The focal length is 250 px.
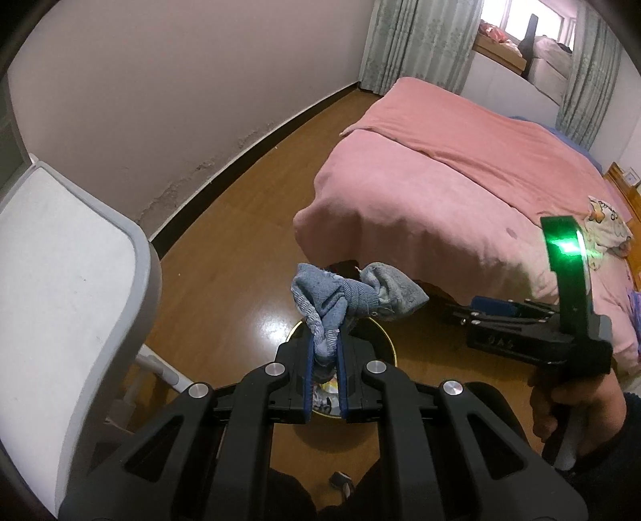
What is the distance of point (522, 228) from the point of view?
1.877 ft

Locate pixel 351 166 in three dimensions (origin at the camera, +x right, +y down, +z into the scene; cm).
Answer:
(7.1, -22.1, 54.4)

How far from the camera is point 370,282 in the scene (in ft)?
0.464

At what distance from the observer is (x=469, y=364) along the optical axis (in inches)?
29.05

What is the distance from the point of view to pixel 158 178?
69.6 centimetres

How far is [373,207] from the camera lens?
480 millimetres

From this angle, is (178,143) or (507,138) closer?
(178,143)

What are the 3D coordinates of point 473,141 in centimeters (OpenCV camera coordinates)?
(69.6, -54.3, 87.0)

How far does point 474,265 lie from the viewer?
0.488 m

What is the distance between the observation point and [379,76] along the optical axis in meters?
2.043

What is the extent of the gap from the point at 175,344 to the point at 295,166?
104.4 cm

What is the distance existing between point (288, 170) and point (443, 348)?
3.656 feet

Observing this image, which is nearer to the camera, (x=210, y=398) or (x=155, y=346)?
(x=210, y=398)

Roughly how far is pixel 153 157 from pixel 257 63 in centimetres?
65.2

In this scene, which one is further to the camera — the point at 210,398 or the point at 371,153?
the point at 371,153

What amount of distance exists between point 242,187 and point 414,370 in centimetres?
107.6

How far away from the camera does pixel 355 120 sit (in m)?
1.750

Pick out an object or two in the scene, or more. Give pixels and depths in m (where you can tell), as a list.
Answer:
- white chair (60, 288)
- knotted grey-blue sock (341, 297): 0.123 m
- pink blanket (460, 188): 0.603 m
